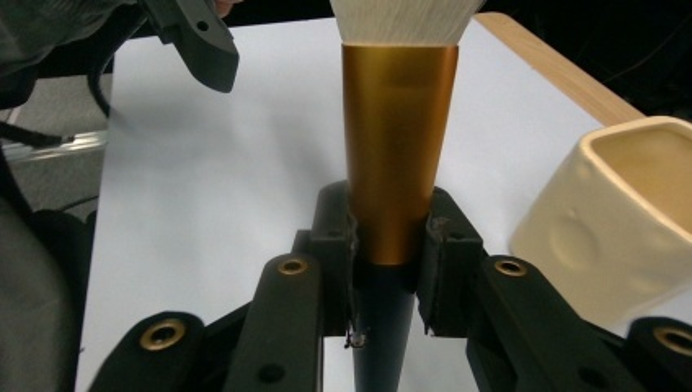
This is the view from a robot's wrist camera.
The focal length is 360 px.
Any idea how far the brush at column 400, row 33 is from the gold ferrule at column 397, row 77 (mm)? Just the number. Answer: 8
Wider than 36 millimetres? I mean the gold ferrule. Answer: no
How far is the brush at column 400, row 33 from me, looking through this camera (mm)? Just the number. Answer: 61
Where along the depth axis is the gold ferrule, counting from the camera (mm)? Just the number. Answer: 66
